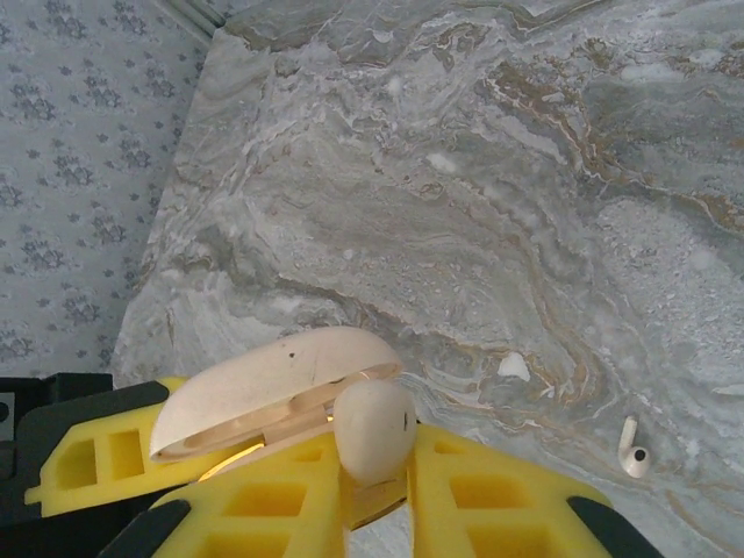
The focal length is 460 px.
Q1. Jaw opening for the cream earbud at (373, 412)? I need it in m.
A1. 0.014 metres

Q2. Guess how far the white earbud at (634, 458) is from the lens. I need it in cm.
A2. 25.0 centimetres

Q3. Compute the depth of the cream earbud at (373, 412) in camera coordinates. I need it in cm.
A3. 7.8 centimetres

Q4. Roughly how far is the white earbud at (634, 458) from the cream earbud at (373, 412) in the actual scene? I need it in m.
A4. 0.237 metres

